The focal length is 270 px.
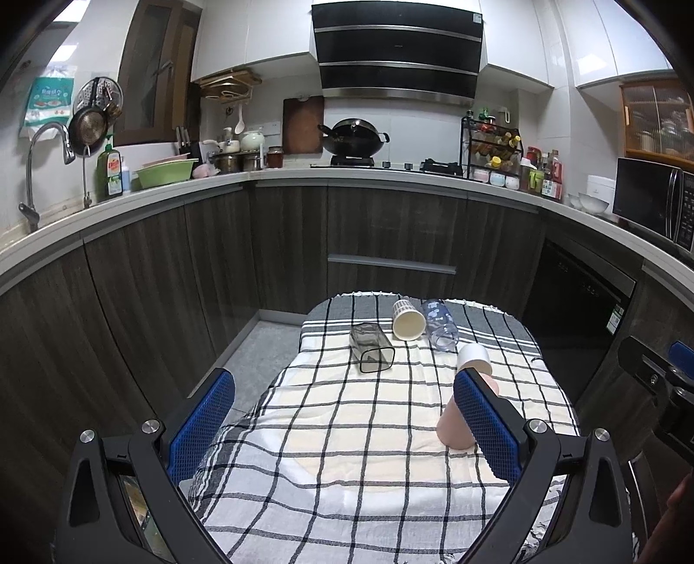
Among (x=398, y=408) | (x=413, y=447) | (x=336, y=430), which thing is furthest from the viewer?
(x=398, y=408)

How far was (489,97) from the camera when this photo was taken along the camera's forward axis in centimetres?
109.4

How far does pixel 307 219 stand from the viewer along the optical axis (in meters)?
1.153

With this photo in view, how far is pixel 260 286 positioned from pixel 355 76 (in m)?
1.308

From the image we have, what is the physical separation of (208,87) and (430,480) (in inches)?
75.19

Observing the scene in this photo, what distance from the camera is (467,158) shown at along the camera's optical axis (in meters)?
1.257

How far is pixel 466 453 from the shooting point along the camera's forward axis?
1.041ft

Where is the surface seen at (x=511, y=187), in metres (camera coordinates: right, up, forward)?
(0.889, 0.569, 1.129)

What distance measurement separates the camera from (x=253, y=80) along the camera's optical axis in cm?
116.8

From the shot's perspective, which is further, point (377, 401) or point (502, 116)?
point (502, 116)

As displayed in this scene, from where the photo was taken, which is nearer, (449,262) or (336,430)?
(336,430)

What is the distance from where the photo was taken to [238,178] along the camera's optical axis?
999 millimetres

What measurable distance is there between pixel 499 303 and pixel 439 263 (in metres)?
0.389

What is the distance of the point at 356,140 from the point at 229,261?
810mm

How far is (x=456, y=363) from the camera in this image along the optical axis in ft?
1.664

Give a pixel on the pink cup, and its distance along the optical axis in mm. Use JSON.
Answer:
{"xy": [453, 427], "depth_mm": 321}

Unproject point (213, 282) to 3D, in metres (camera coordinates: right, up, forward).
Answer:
(-0.522, 0.050, 0.983)

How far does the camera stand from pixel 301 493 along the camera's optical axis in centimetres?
26.4
